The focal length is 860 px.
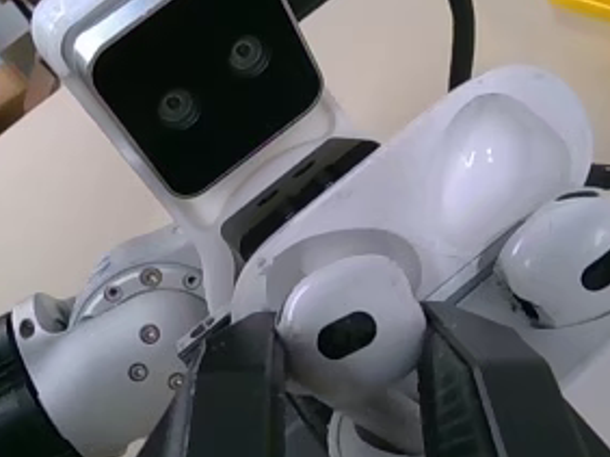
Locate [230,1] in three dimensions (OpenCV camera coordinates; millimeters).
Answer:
(-14, -43, 164)

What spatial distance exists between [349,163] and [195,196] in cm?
3.4

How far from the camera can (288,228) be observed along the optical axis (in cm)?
12.5

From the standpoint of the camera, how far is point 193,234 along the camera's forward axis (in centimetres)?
18.9

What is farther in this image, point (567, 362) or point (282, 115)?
point (282, 115)

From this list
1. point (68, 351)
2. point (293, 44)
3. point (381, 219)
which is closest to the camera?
point (381, 219)

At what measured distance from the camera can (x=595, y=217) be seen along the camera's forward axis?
0.397 feet

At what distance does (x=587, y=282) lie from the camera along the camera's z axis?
12.3 cm

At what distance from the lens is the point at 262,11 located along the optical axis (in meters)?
0.168

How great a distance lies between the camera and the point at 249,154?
0.179m

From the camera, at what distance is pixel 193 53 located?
0.539ft

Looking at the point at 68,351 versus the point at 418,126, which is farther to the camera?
the point at 68,351

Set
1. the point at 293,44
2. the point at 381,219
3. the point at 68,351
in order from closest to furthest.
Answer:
1. the point at 381,219
2. the point at 293,44
3. the point at 68,351

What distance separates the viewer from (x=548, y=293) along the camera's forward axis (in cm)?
12.3

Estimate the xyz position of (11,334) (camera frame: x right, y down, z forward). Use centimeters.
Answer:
(-8.6, 3.1, 25.0)

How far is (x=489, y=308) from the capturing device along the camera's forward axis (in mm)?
127

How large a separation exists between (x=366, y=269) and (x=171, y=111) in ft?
0.258

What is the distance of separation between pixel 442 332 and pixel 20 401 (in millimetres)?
182

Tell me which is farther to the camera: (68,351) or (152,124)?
(68,351)

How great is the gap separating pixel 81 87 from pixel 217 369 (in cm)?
9.6

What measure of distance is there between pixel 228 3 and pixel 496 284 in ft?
0.250

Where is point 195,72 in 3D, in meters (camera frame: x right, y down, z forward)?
(-0.021, -0.030, 0.166)
